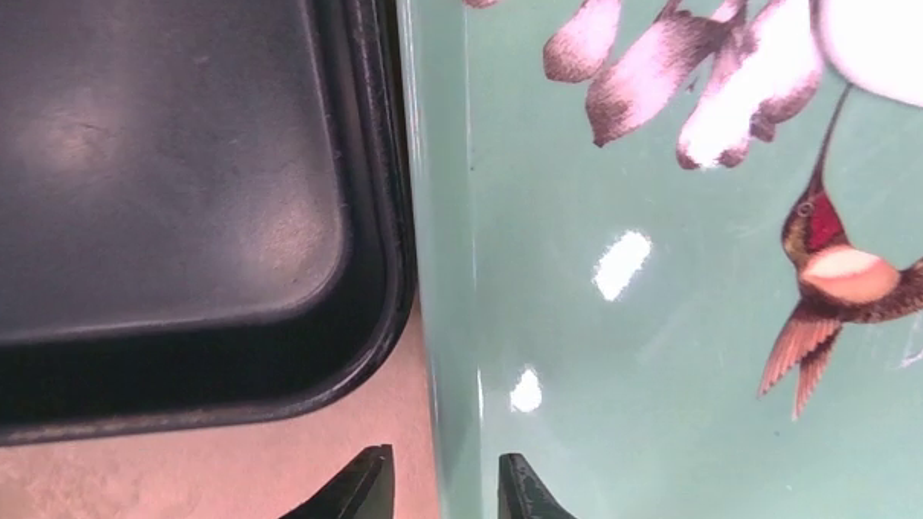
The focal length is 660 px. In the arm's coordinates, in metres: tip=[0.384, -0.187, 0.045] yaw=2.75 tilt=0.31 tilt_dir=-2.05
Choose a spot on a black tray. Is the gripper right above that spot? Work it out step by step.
Black tray: at (81, 168)
Going straight down, the gripper lands at: (443, 430)
Gap right in the picture: about -0.077 m
Gap up in the picture: about 0.059 m
Picture right, in the arm's axes = (cos(yaw), sin(yaw)) = (cos(2.75), sin(2.75)) = (-0.924, 0.382)
Picture up, in the arm's axes = (-sin(yaw), cos(yaw)) = (-0.382, -0.924)
Move = gap right * picture right + gap up * picture up = -0.077 * (-0.924, 0.382) + 0.059 * (-0.382, -0.924) = (0.049, -0.084) m
Target = tip + move = (0.384, -0.187) + (0.049, -0.084) = (0.433, -0.271) m
Length of the move = sqrt(0.049^2 + (-0.084)^2) = 0.097 m
Lined up (within 0.02 m)? 0.097 >= 0.02, so no
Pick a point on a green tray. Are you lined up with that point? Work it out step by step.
Green tray: at (676, 473)
Going straight down, the gripper lands at: (443, 430)
Gap right in the picture: about 0.066 m
Gap up in the picture: about -0.028 m
Picture right, in the arm's axes = (cos(yaw), sin(yaw)) = (cos(2.75), sin(2.75)) = (-0.924, 0.382)
Picture up, in the arm's axes = (-sin(yaw), cos(yaw)) = (-0.382, -0.924)
Move = gap right * picture right + gap up * picture up = 0.066 * (-0.924, 0.382) + (-0.028) * (-0.382, -0.924) = (-0.050, 0.051) m
Target = tip + move = (0.384, -0.187) + (-0.050, 0.051) = (0.334, -0.136) m
Length of the move = sqrt((-0.050)^2 + 0.051^2) = 0.071 m
Lined up (within 0.02 m)? 0.071 >= 0.02, so no
